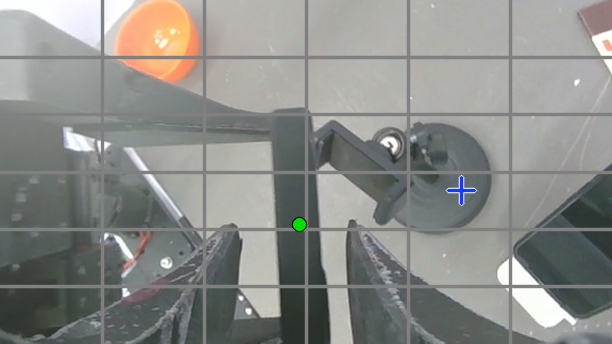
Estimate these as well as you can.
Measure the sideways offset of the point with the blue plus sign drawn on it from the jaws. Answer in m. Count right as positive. 0.157
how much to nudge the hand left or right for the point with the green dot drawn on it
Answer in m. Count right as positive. 0.002
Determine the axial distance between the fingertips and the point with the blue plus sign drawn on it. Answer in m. 0.207
